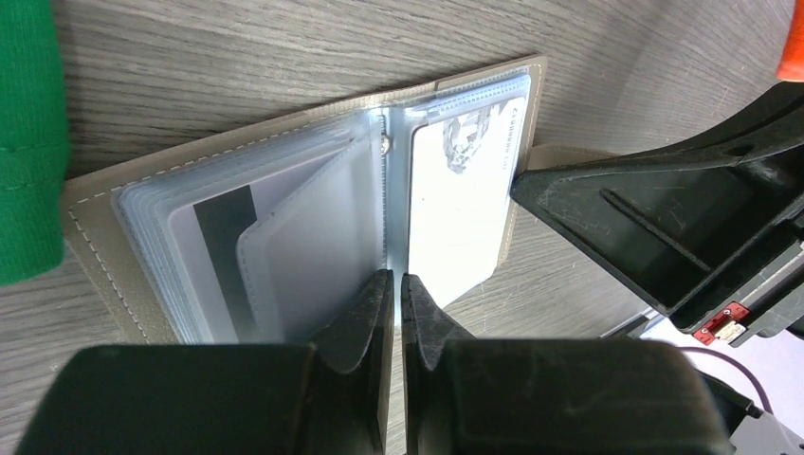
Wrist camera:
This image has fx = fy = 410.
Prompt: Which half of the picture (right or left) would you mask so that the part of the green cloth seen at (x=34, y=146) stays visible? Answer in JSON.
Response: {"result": "right"}

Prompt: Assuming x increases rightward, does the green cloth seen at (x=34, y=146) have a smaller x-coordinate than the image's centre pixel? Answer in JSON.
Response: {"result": "yes"}

